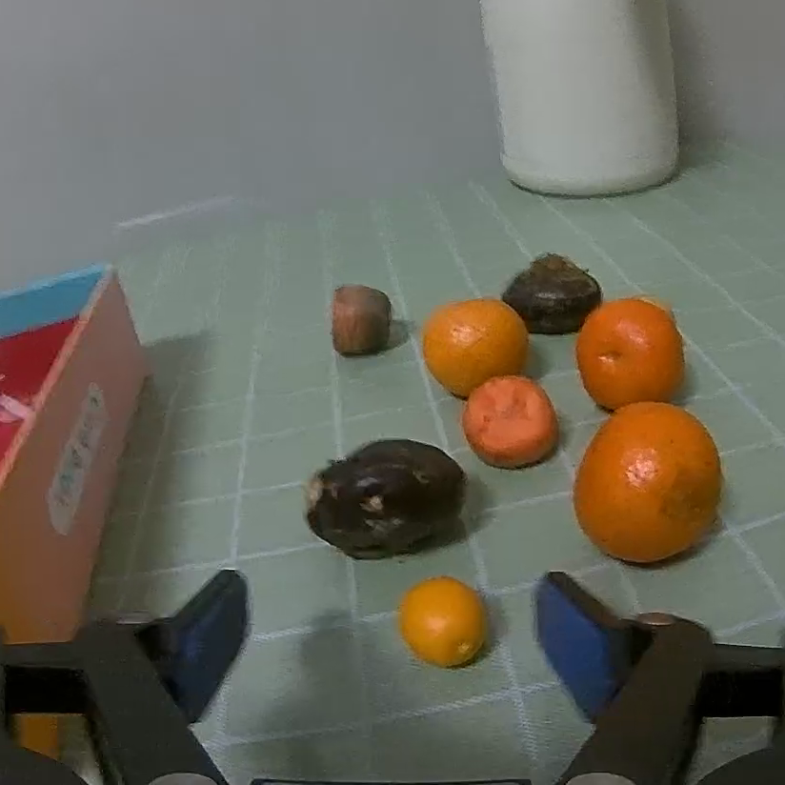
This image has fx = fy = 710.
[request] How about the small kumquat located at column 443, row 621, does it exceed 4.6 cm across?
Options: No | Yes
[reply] No
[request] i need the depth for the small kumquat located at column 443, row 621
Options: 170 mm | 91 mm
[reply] 170 mm
